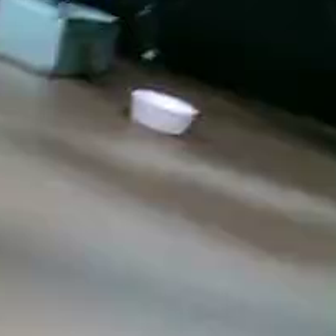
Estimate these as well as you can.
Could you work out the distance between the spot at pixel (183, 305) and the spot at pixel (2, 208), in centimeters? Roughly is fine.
Roughly 21 centimeters
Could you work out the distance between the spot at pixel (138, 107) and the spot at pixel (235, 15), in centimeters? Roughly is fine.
Roughly 78 centimeters
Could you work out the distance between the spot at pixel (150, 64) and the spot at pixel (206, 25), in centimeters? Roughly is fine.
Roughly 19 centimeters
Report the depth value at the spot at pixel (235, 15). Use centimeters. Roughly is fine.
Roughly 186 centimeters
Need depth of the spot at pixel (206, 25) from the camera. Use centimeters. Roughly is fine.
Roughly 187 centimeters
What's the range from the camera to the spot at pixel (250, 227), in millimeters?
Roughly 824 millimeters
